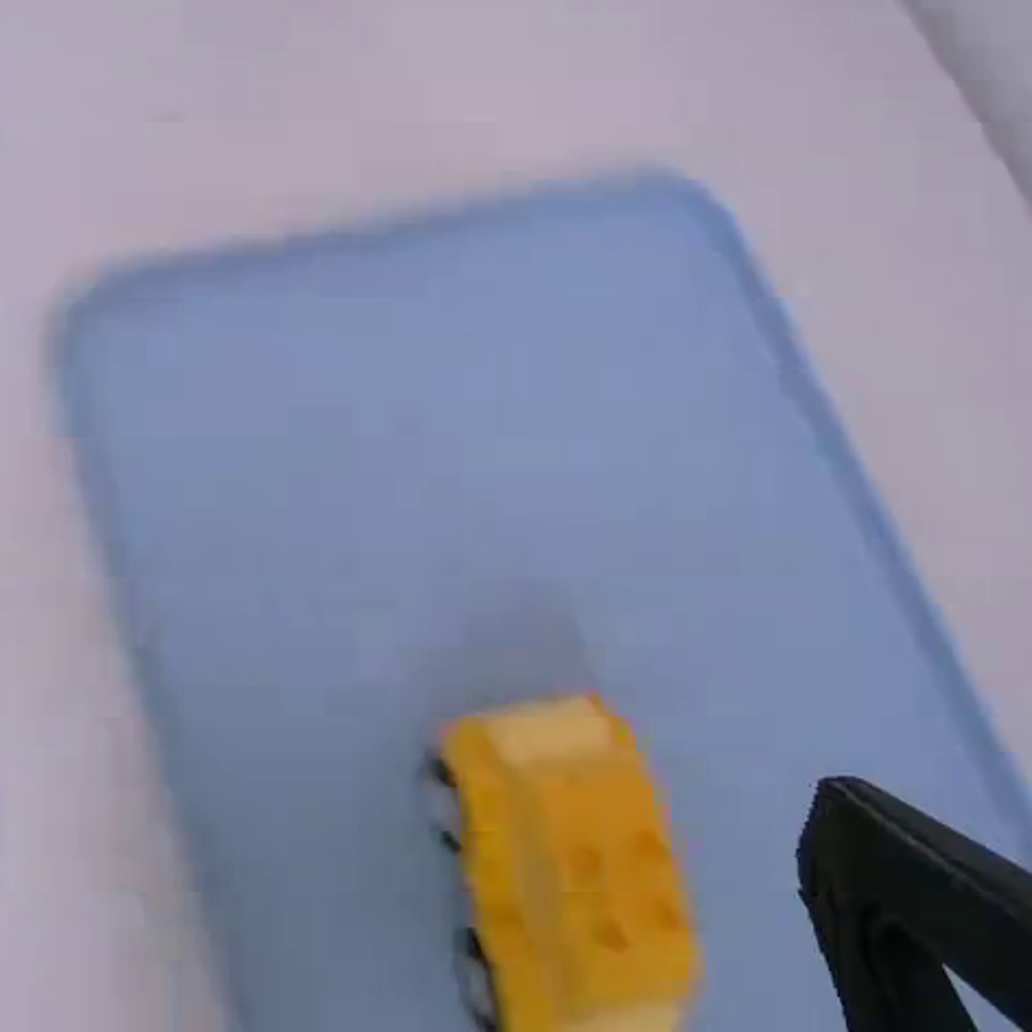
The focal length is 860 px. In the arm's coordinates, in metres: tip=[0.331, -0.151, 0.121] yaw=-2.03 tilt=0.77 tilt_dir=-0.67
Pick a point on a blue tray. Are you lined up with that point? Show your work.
Blue tray: pixel (350, 464)
Where the gripper would land if lowered straight down: (291, 799)
Offset right in the image ≈ 0.017 m
Offset up in the image ≈ 0.104 m
Image right, in the arm's axes = (cos(yaw), sin(yaw)) = (cos(-2.03), sin(-2.03)) = (-0.443, -0.896)
Image up, in the arm's axes = (-sin(yaw), cos(yaw)) = (0.896, -0.443)
Move = offset right × image right + offset up × image up = 0.017 × (-0.443, -0.896) + 0.104 × (0.896, -0.443) = (0.086, -0.061) m
Target = tip + move = (0.331, -0.151) + (0.086, -0.061) = (0.417, -0.212) m
Distance to move = √(0.086² + (-0.061)²) = 0.105 m
Lined up (within 0.02 m)? 0.105 ≥ 0.02, so no
